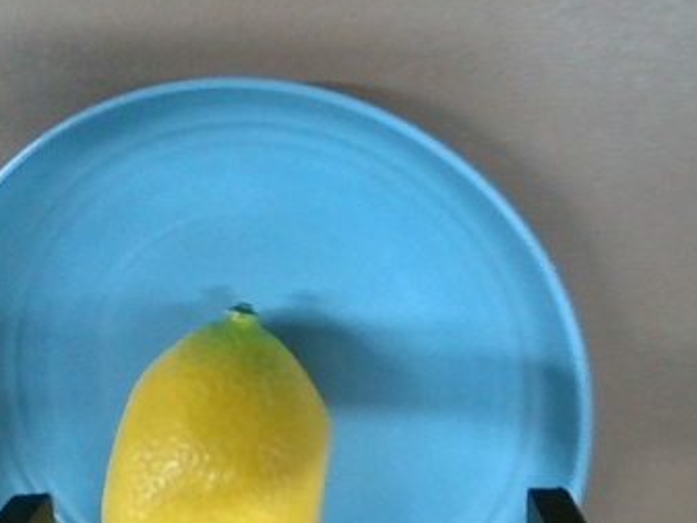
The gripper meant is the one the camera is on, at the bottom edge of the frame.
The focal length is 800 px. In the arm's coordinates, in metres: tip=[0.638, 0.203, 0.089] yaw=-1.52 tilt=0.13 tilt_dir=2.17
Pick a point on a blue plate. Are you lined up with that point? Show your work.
Blue plate: at (178, 201)
Going straight down, the gripper lands at: (339, 353)
Offset right in the picture ≈ -0.048 m
Offset up in the picture ≈ 0.047 m
Picture right, in the arm's axes = (cos(yaw), sin(yaw)) = (cos(-1.52), sin(-1.52)) = (0.051, -0.999)
Picture up, in the arm's axes = (-sin(yaw), cos(yaw)) = (0.999, 0.051)
Move = offset right * picture right + offset up * picture up = -0.048 * (0.051, -0.999) + 0.047 * (0.999, 0.051) = (0.045, 0.050) m
Goal = tip + move = (0.638, 0.203) + (0.045, 0.050) = (0.683, 0.253) m
Distance to move = sqrt(0.045^2 + 0.050^2) = 0.067 m
Lined up (within 0.02 m)? 0.067 >= 0.02, so no
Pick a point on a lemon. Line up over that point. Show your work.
Lemon: at (220, 453)
Going straight down, the gripper lands at: (339, 353)
Offset right in the picture ≈ -0.024 m
Offset up in the picture ≈ -0.008 m
Picture right, in the arm's axes = (cos(yaw), sin(yaw)) = (cos(-1.52), sin(-1.52)) = (0.051, -0.999)
Picture up, in the arm's axes = (-sin(yaw), cos(yaw)) = (0.999, 0.051)
Move = offset right * picture right + offset up * picture up = -0.024 * (0.051, -0.999) + (-0.008) * (0.999, 0.051) = (-0.009, 0.024) m
Goal = tip + move = (0.638, 0.203) + (-0.009, 0.024) = (0.629, 0.227) m
Distance to move = sqrt((-0.009)^2 + 0.024^2) = 0.026 m
Lined up already (within 0.02 m)? 0.026 >= 0.02, so no
